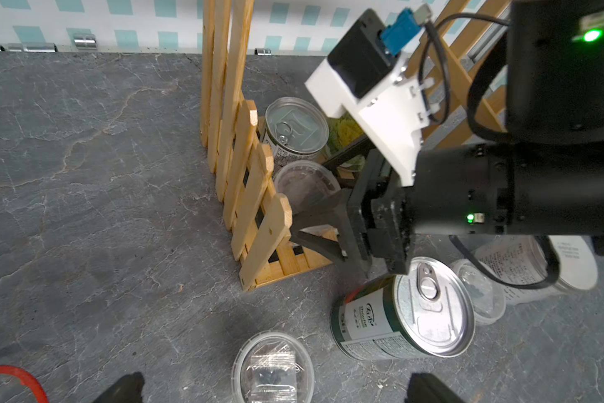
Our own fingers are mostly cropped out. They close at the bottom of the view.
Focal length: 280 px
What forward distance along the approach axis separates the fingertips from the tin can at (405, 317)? 0.103 m
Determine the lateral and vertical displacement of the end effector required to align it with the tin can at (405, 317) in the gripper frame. 0.103 m to the right and 0.063 m down
